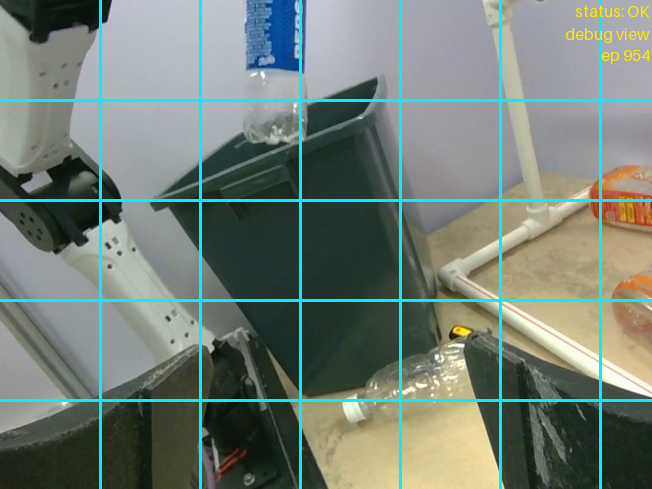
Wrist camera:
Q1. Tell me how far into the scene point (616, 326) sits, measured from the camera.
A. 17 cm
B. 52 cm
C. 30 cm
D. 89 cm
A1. B. 52 cm

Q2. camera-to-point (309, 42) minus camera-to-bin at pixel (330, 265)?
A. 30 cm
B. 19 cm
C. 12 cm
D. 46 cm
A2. A. 30 cm

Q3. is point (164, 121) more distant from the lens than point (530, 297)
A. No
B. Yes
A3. B. Yes

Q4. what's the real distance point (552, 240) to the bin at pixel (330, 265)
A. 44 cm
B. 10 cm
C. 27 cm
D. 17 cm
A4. A. 44 cm

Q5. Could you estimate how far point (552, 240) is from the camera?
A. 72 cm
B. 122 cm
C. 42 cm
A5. A. 72 cm

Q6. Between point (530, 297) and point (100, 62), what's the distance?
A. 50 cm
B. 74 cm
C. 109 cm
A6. B. 74 cm

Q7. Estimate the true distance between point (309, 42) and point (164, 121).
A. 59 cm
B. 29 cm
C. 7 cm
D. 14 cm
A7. B. 29 cm

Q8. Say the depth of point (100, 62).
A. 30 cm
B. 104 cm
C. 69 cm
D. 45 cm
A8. C. 69 cm

